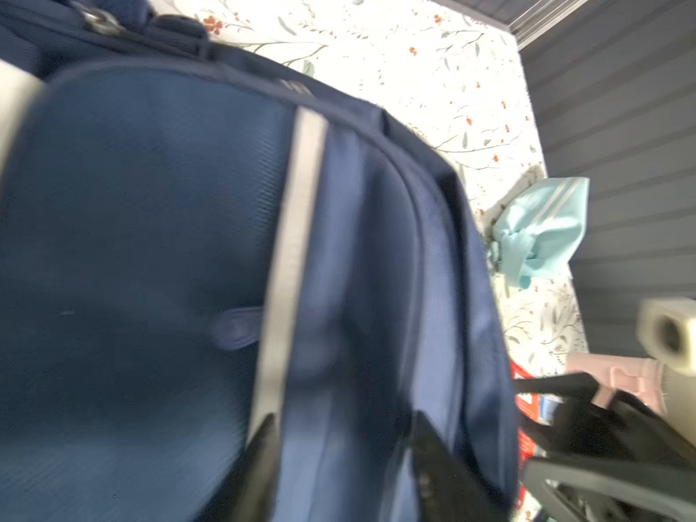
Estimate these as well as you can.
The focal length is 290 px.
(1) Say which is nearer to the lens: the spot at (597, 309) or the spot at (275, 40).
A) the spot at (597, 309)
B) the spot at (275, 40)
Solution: B) the spot at (275, 40)
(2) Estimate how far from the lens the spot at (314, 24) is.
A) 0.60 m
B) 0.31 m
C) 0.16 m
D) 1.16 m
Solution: B) 0.31 m
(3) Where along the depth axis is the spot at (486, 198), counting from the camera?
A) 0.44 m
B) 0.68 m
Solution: A) 0.44 m
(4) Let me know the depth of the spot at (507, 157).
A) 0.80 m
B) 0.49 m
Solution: B) 0.49 m
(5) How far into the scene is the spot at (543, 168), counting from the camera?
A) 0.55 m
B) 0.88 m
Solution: A) 0.55 m
